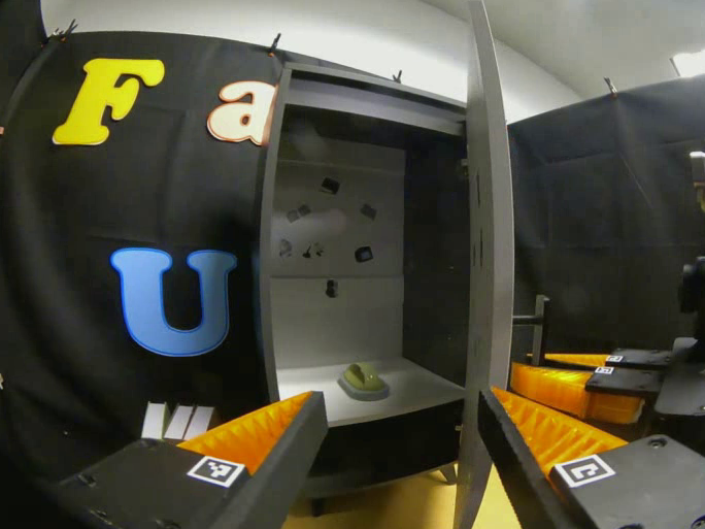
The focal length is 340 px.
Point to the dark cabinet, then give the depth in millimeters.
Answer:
(363, 109), 518 millimeters

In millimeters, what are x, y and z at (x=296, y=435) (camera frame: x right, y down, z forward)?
(-24, 76, 113)

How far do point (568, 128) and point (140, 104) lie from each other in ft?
5.10

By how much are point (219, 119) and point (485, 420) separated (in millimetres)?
940

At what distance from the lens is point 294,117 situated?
1.842 feet

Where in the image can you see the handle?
[536, 328]

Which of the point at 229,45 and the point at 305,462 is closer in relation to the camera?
the point at 305,462

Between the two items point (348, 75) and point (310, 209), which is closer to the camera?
point (348, 75)

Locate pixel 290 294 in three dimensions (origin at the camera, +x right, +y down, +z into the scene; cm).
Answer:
(-14.7, 8.0, 75.9)

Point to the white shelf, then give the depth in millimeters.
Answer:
[404, 390], 615 millimeters

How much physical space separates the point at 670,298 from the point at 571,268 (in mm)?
437

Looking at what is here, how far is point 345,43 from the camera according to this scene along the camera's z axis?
1.00m

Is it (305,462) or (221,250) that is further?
(221,250)

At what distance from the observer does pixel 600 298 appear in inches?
37.73

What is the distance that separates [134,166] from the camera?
680 mm

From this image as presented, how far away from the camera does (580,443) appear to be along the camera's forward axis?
7.5 cm

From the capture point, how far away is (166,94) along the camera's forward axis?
2.284 feet

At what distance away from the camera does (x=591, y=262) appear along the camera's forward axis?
99.9cm

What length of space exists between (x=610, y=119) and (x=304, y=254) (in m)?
1.24

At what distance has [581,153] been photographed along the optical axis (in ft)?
3.30
